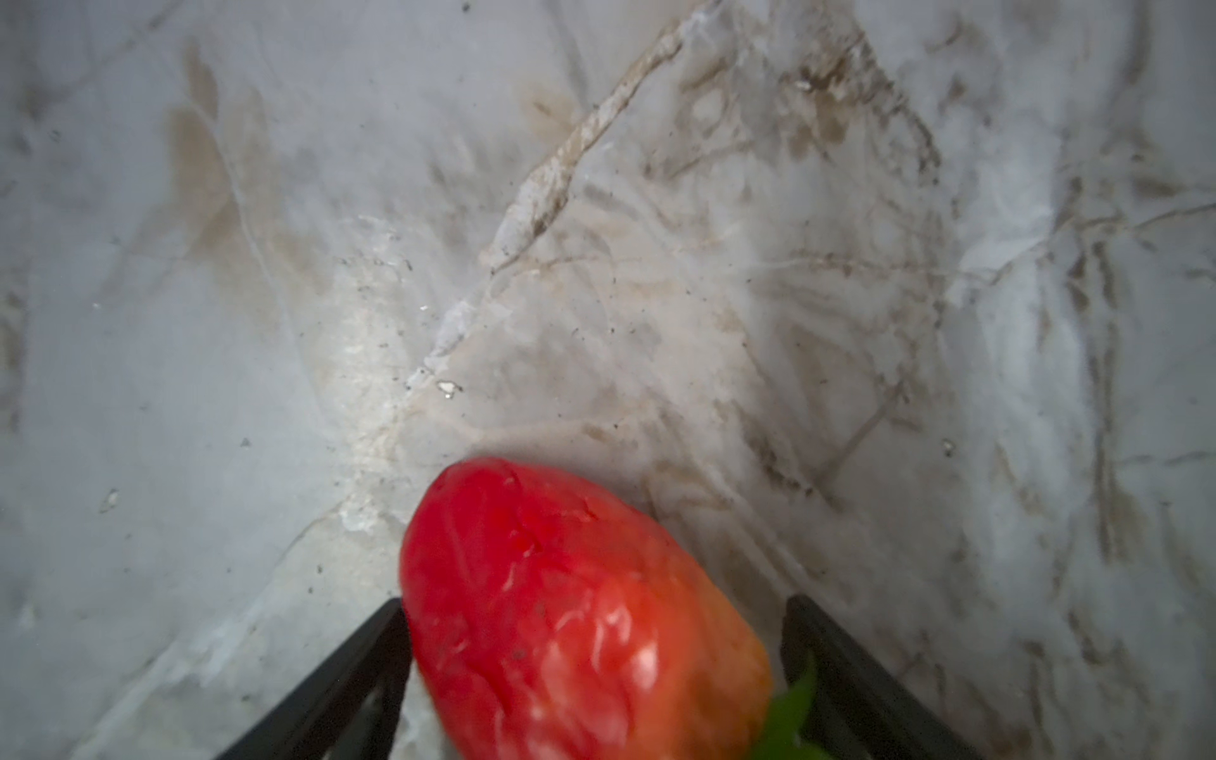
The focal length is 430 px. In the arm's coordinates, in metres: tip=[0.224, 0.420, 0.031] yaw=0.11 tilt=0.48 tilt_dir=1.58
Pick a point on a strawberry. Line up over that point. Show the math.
Strawberry: pixel (584, 650)
Where the gripper would land: (593, 617)
Gap right in the image ~ -0.003 m
Gap up in the image ~ 0.012 m, after correcting for the viewing angle (in raw pixels, the point is below the landing spot)
Image right, in the arm's axes = (cos(yaw), sin(yaw)) = (cos(0.11), sin(0.11)) = (0.994, 0.110)
Image up, in the arm's axes = (-sin(yaw), cos(yaw)) = (-0.110, 0.994)
Move = gap right * image right + gap up * image up = -0.003 * (0.994, 0.110) + 0.012 * (-0.110, 0.994) = (-0.004, 0.012) m
Goal = tip + move = (0.224, 0.420) + (-0.004, 0.012) = (0.220, 0.432) m
Distance to move = sqrt((-0.004)**2 + 0.012**2) = 0.013 m
Already lined up (within 0.02 m)? 0.013 < 0.02, so yes
